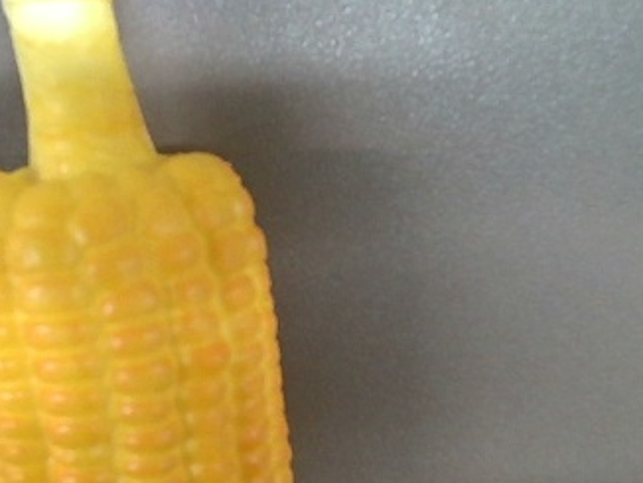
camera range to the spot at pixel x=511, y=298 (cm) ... 14
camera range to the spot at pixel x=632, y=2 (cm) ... 13
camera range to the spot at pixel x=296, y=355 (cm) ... 14
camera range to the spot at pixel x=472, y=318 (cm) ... 14
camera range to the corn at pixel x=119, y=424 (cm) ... 10
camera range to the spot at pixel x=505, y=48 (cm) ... 13
